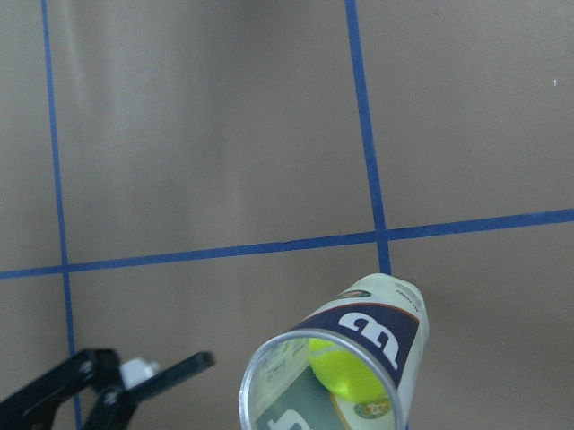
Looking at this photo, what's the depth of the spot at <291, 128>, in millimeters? 410 millimeters
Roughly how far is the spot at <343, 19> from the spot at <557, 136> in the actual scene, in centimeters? 21 centimeters
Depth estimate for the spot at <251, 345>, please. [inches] 17 inches
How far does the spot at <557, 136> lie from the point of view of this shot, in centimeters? 33 centimeters
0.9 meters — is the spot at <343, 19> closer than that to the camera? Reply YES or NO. YES
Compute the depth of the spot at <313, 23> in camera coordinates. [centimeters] 40 centimeters
